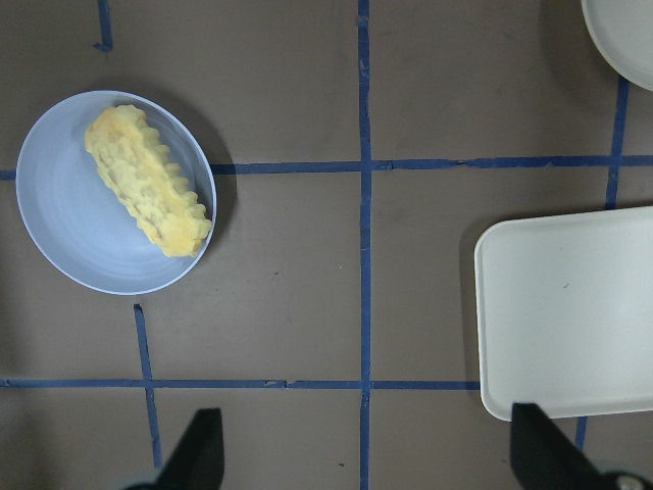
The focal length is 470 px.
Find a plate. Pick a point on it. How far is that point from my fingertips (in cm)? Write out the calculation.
Where the fingertips would meet: pixel (363, 416), depth ≈ 16.0 cm
Plate: pixel (76, 219), depth ≈ 48.9 cm
Forward = object depth - fingertip depth = 48.9 - 16.0 = 32.9 cm
Right of the fingertips ≈ -27.2 cm
Down from the fingertips ≈ -8.4 cm
Distance = sqrt(forward^2 + right^2 + down^2) = sqrt(32.9^2 + (-27.2)^2 + (-8.4)^2) = 43.5 cm
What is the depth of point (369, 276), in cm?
49.1
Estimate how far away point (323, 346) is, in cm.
51.3
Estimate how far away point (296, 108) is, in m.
0.46
